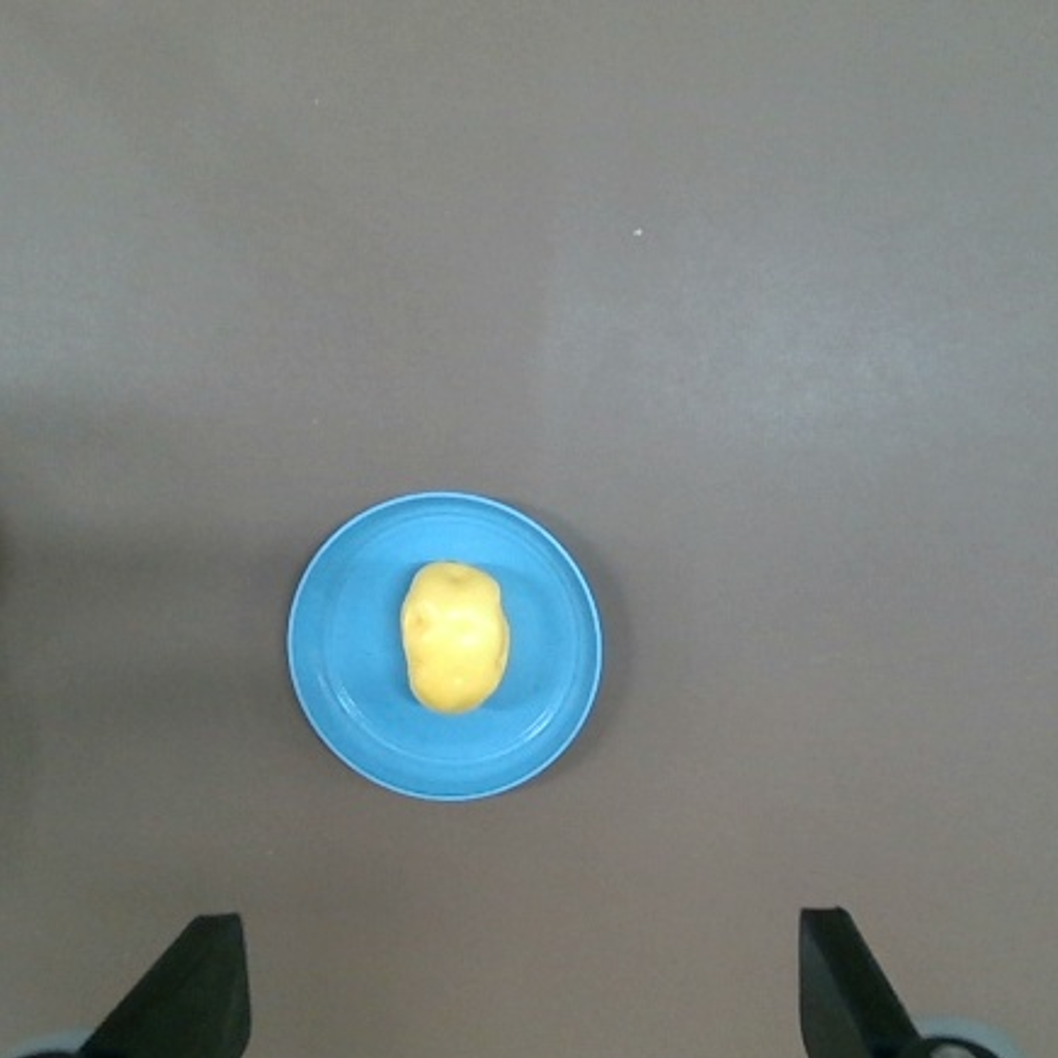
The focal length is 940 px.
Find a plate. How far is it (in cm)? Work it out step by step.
Pixel: (425, 753)
Edge pixels: (289, 646), (600, 646)
Span in pixels = 600 - 289 = 311 px
Actual span ~ 19.7 cm
Depth = focal length * actual span / span in pixels = 940 * 19.7 / 311 = 59.5 cm
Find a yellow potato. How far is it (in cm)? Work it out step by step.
Pixel: (452, 617)
Edge pixels: (454, 564), (454, 712)
Span in pixels = 712 - 564 = 148 px
Actual span ~ 8.9 cm
Depth = focal length * actual span / span in pixels = 940 * 8.9 / 148 = 56.5 cm
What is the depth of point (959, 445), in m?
0.58
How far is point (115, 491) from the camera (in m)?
0.60
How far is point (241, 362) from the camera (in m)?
0.59
